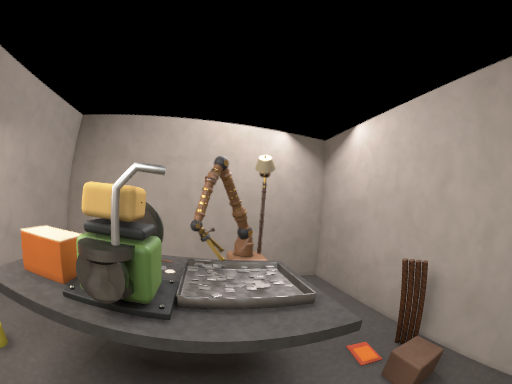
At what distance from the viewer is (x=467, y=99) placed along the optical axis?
40.12 inches

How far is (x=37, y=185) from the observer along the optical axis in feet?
5.58

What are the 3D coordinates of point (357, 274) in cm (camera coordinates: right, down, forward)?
(139.0, 113.0, 244.0)

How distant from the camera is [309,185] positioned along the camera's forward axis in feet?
11.60

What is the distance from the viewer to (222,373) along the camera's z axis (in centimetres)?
103.0

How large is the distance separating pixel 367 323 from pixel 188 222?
278.0 centimetres

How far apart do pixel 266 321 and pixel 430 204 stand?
1.88m

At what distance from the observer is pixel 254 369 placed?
110.5 cm

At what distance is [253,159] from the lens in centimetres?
331.7

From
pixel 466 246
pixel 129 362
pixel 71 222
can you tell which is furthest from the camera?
pixel 71 222

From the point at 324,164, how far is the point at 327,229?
3.872 ft

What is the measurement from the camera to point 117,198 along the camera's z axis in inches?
23.83

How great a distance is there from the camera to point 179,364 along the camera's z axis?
1042mm

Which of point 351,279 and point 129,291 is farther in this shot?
point 351,279

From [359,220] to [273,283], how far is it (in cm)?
197.9

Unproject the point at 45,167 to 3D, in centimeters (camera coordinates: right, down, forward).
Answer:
(-303.4, -35.3, 185.1)

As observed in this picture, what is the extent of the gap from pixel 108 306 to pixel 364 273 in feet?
8.93

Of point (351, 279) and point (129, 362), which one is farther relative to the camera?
point (351, 279)

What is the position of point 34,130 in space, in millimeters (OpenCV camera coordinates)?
(-2904, -806, 1485)

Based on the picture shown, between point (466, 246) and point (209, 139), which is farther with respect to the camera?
point (209, 139)

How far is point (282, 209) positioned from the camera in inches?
133.73

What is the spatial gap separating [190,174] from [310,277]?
266.1 centimetres

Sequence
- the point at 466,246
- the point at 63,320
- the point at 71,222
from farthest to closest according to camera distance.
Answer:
the point at 71,222, the point at 466,246, the point at 63,320
